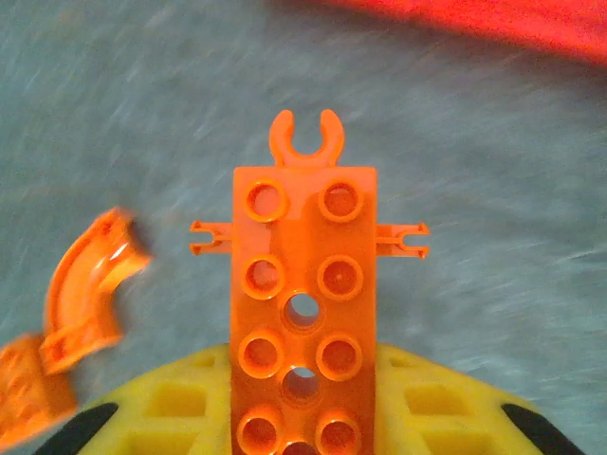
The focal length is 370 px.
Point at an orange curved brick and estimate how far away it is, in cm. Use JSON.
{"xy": [81, 326], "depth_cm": 19.6}
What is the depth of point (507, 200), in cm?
18.8
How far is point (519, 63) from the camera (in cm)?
20.2
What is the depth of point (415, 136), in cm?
20.3
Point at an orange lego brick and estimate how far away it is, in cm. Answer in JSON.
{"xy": [36, 400], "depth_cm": 18.9}
